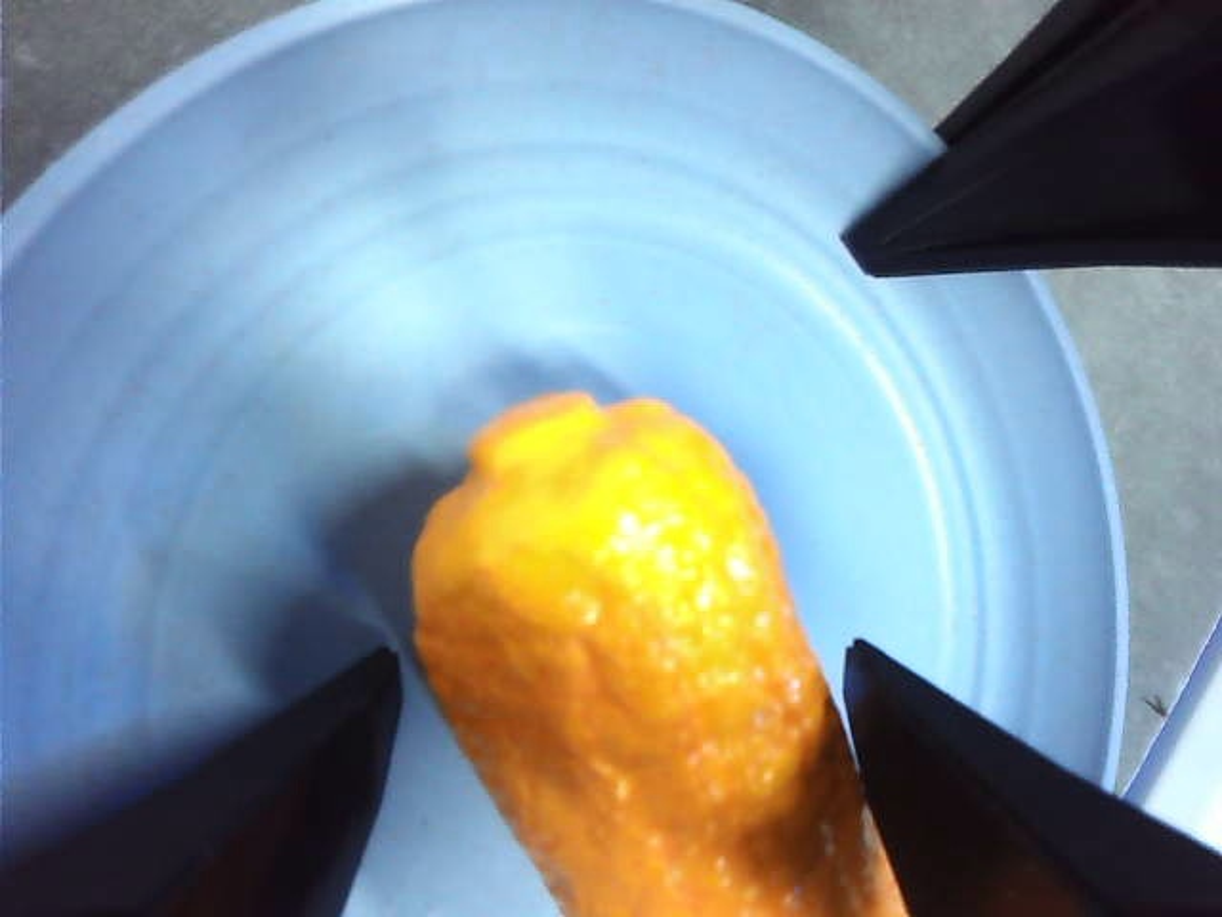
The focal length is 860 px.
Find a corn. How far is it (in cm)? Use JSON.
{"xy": [631, 650], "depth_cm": 10.6}
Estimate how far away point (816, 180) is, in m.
0.17
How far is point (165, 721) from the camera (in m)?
0.12
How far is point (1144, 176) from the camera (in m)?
0.13
